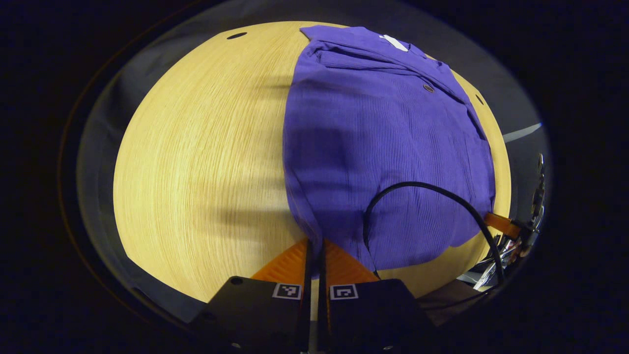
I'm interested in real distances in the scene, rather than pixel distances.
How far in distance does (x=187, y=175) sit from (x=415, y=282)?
0.324 m

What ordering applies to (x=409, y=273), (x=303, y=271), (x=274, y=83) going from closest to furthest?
(x=303, y=271) → (x=409, y=273) → (x=274, y=83)

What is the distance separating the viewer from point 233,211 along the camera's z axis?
0.141m

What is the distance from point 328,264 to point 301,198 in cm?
6.9

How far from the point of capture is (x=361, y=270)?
88mm

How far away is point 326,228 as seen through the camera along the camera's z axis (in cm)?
13.7

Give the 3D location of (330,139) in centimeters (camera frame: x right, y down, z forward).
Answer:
(1.7, -4.8, 15.3)

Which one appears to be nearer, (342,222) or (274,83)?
(342,222)

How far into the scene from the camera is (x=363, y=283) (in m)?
0.066

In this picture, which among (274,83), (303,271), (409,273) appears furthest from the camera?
(274,83)

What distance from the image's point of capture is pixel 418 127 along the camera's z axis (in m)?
0.162

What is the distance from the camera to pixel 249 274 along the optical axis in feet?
0.436

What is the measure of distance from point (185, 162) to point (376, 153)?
218 millimetres

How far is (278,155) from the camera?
0.152m

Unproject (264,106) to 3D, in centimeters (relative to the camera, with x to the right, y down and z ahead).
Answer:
(-5.8, -9.8, 15.7)

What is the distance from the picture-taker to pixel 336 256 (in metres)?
0.110

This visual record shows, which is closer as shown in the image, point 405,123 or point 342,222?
point 342,222

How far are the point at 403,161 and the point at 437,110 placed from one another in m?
0.144

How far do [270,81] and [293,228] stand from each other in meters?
0.206

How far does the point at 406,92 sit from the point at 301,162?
0.670ft

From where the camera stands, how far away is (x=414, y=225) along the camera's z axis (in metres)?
0.140

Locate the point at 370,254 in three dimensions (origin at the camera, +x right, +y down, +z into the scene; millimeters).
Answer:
(56, 83, 134)

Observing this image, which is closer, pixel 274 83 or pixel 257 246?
pixel 257 246
